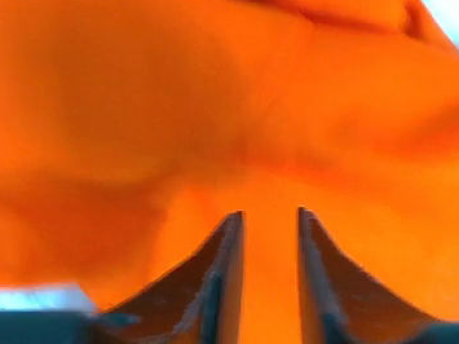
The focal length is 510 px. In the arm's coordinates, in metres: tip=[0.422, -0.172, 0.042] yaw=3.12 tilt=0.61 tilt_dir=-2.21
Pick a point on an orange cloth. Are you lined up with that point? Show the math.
Orange cloth: pixel (195, 47)
Going straight down, the gripper lands at: (236, 183)
Gap right in the image ~ -0.012 m
Gap up in the image ~ 0.048 m
Image right, in the arm's axes = (cos(yaw), sin(yaw)) = (cos(3.12), sin(3.12)) = (-1.000, 0.022)
Image up, in the arm's axes = (-sin(yaw), cos(yaw)) = (-0.022, -1.000)
Move = gap right * image right + gap up * image up = -0.012 * (-1.000, 0.022) + 0.048 * (-0.022, -1.000) = (0.011, -0.048) m
Goal = tip + move = (0.422, -0.172) + (0.011, -0.048) = (0.433, -0.220) m
Distance to move = sqrt(0.011**2 + (-0.048)**2) = 0.049 m
Lined up (within 0.02 m)? 0.049 >= 0.02, so no
